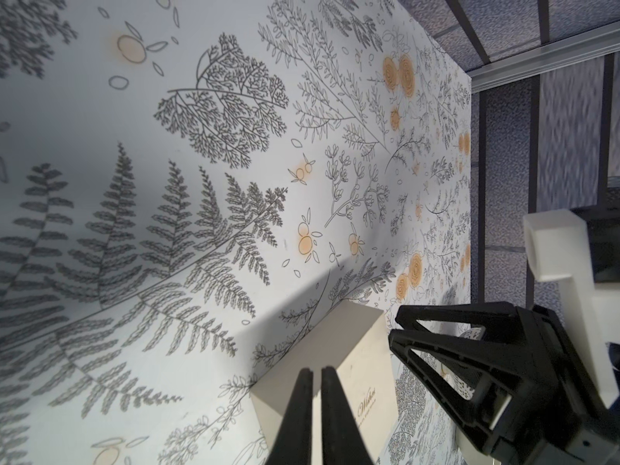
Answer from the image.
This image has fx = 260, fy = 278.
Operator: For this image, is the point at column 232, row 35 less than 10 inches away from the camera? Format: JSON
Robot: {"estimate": true}
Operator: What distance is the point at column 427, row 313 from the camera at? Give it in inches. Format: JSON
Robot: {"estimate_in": 7.9}
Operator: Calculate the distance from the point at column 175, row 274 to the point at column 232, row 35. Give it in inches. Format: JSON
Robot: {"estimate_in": 4.4}
